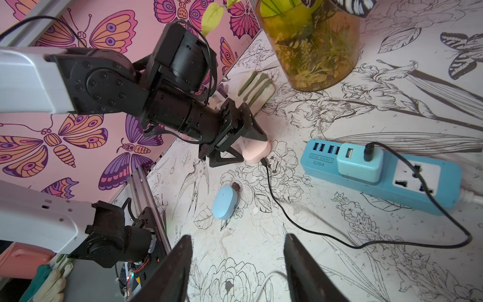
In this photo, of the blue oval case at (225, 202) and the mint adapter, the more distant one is the blue oval case.
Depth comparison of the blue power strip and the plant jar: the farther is the plant jar.
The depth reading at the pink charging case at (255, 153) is 33.1 cm.
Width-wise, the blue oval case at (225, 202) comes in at 4.4 cm.
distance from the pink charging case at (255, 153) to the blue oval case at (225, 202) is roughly 10.3 cm
